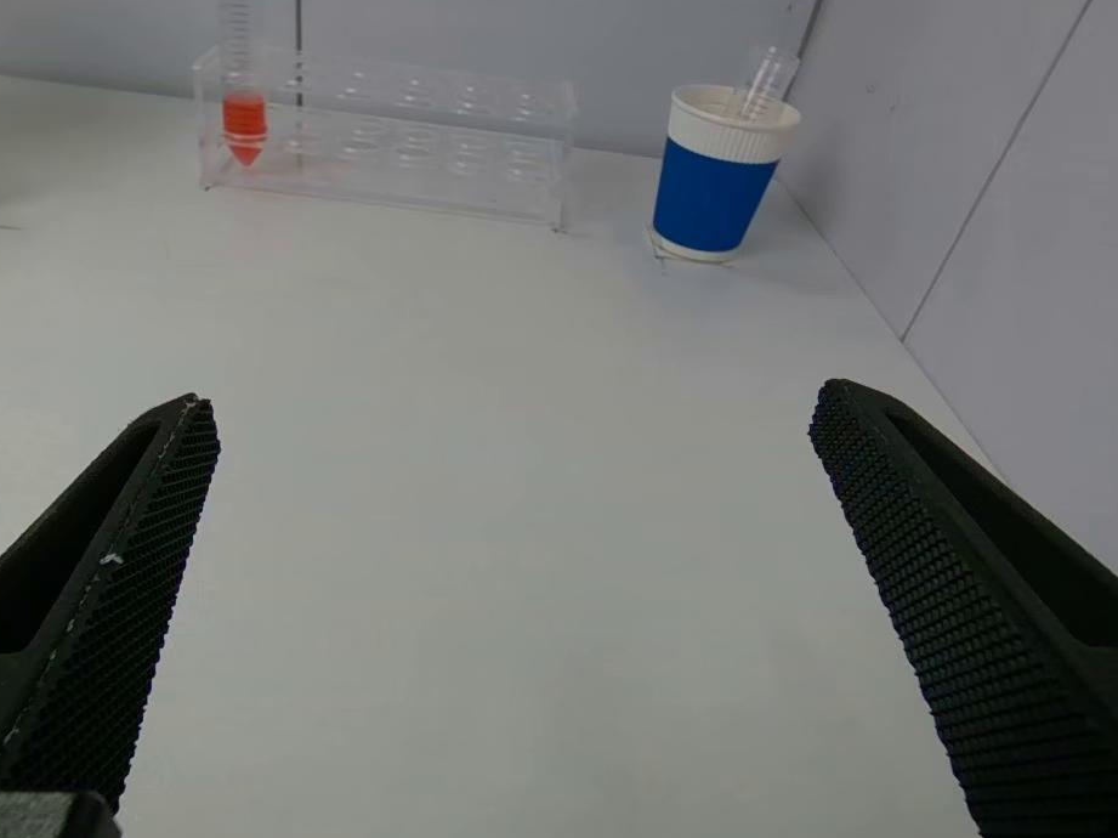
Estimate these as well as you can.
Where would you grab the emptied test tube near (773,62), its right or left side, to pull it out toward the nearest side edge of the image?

right

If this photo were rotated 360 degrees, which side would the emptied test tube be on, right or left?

right

